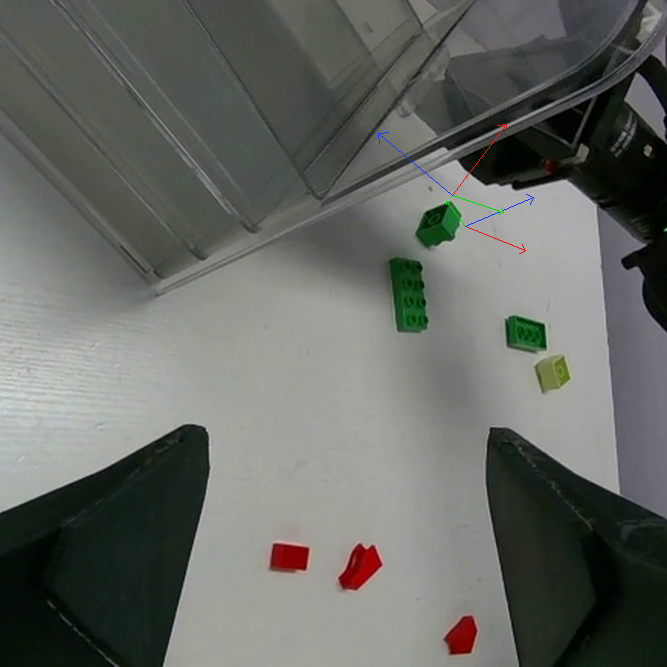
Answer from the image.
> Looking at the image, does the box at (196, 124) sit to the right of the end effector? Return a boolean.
False
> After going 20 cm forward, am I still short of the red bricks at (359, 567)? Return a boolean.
False
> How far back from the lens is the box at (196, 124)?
Maybe 25.5 cm.
